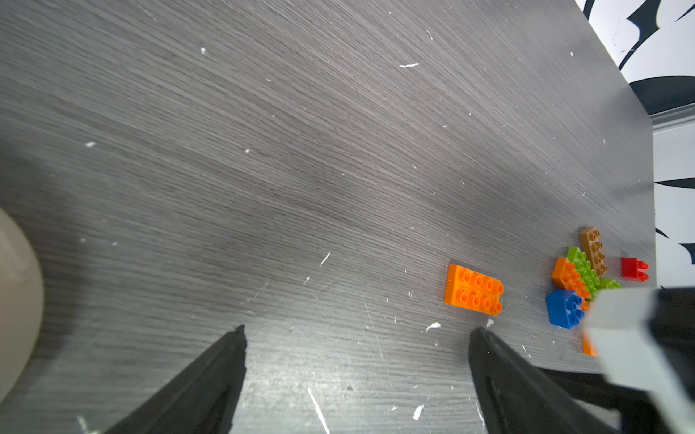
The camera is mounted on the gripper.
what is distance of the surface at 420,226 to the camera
21.0 centimeters
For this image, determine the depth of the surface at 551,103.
34.4 centimeters
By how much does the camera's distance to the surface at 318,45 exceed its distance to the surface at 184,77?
4.2 centimeters
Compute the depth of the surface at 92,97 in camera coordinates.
11.8 centimeters
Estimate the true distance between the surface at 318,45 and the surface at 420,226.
15.6 centimeters
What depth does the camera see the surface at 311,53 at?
17.5 centimeters
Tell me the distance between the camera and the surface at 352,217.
17.9 centimeters
